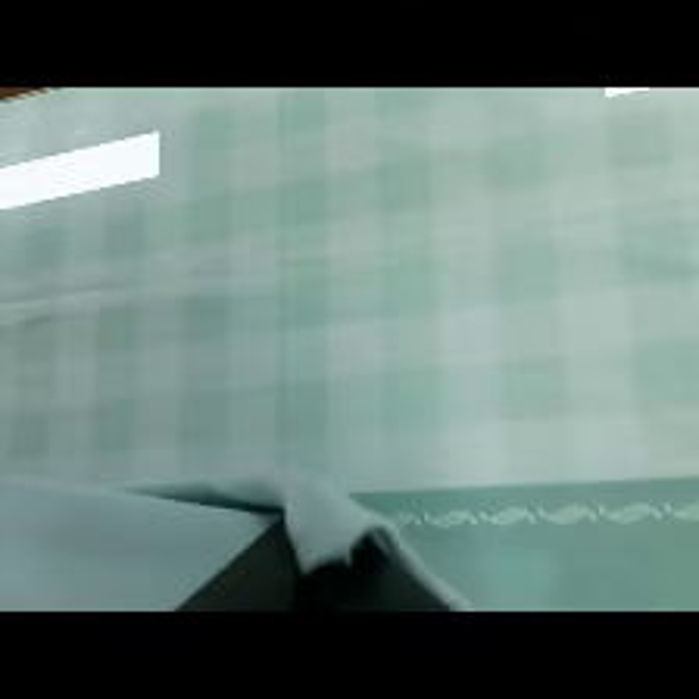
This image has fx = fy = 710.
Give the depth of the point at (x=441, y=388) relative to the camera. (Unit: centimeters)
That's 49 cm.
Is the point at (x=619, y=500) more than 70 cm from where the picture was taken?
Nope.
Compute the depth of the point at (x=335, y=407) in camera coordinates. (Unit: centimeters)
Its depth is about 51 cm.
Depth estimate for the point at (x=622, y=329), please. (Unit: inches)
Looks like 18 in.
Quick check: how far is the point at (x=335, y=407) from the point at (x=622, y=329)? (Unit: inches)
I'd say 8 in.
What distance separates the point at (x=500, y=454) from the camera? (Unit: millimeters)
Depth: 468 mm.
